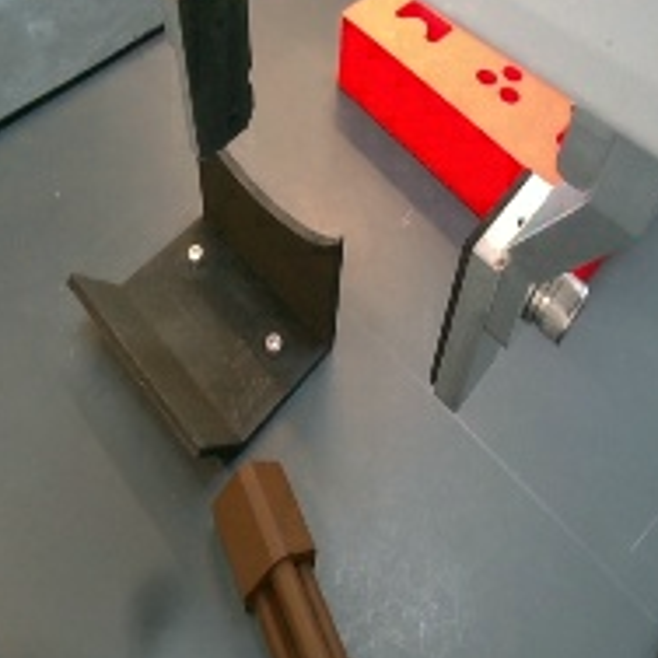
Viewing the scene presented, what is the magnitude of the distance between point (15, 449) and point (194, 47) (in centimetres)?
23.2

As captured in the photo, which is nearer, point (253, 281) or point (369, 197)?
point (253, 281)

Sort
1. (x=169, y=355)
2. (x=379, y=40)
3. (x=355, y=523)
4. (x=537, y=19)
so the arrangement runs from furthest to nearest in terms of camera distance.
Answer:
(x=379, y=40) > (x=169, y=355) > (x=355, y=523) > (x=537, y=19)

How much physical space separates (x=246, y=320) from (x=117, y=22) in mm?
260

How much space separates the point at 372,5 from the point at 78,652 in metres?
0.39

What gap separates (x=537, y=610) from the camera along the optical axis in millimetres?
279

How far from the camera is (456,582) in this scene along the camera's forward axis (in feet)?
0.93

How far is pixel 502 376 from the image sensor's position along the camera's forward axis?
34.2 centimetres

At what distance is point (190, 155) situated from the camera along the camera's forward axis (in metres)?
0.41

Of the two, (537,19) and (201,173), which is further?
(201,173)

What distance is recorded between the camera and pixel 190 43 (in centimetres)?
14.8

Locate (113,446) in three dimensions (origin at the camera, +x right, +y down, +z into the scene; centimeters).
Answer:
(-12.2, 5.0, 30.3)

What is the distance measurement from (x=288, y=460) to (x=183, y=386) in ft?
0.22

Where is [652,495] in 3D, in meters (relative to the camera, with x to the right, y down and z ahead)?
(0.181, 0.070, 0.312)

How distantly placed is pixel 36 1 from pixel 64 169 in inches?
4.52

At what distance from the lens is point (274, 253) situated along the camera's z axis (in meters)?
0.33

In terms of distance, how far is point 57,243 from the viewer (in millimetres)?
367

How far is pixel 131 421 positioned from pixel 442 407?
183 millimetres

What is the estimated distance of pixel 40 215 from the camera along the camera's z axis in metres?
0.38

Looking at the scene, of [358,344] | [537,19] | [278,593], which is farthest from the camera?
[358,344]

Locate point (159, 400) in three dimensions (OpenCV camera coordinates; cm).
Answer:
(-8.8, 2.8, 27.8)

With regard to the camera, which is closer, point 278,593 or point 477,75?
point 278,593

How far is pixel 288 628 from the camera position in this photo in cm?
24.9
